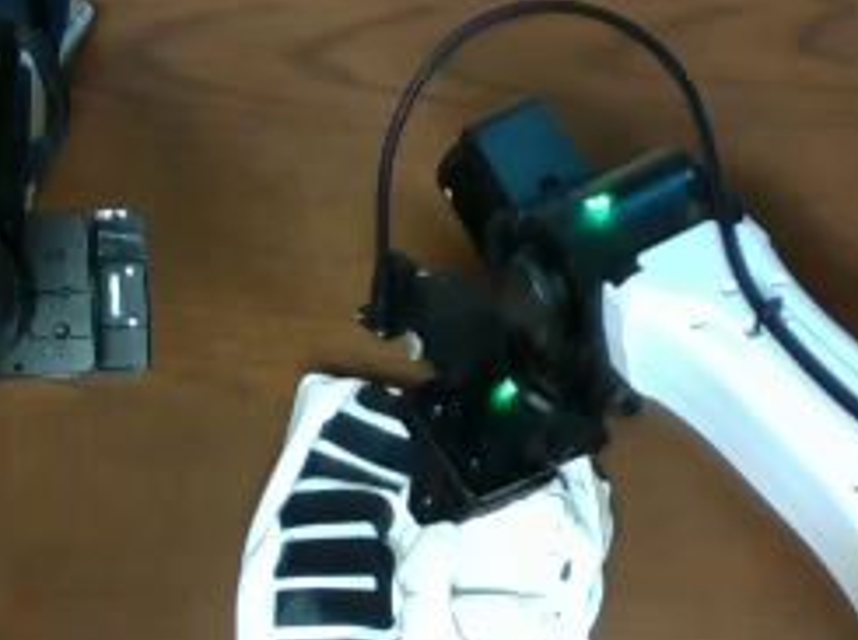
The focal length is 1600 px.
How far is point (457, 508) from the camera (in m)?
0.757
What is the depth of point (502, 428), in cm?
74.7
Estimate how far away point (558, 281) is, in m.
0.623
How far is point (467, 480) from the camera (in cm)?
74.6
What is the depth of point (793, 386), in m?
0.544
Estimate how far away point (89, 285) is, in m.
0.634
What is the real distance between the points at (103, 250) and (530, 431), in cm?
21.6
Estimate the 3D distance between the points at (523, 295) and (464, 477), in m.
0.126
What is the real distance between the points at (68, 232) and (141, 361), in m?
0.061
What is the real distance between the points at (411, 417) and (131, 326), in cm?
15.9
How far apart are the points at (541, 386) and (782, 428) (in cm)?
20.3
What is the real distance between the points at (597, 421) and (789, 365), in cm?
25.4
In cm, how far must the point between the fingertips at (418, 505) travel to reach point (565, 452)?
10.4
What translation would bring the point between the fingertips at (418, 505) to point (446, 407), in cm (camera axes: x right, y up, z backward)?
0.9, 4.8, 9.2
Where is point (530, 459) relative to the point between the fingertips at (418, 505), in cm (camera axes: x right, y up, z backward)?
5.0, 2.3, 9.1
